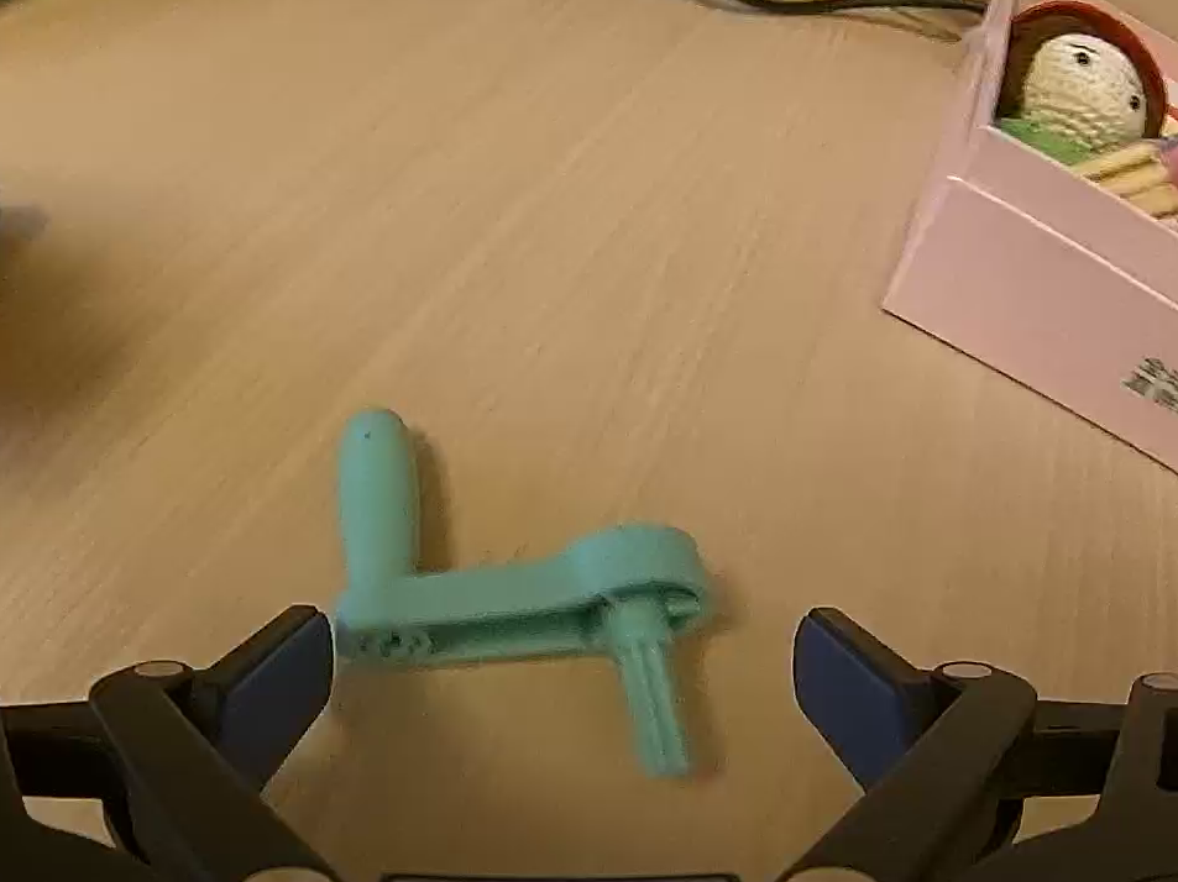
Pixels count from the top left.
Which would be the incorrect pick if the instruction was 'take the one on the left in this view', the mint green plastic crank handle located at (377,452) or the toy?
The toy
Starting at the toy in the picture, which direction, left or right, leads horizontally to the mint green plastic crank handle?
Left
Pushing a blind up over this picture from the bottom, which disappears first: the mint green plastic crank handle or the toy?
The toy
Working up from the photo's lower edge, would the mint green plastic crank handle be met sooner than the toy?
No
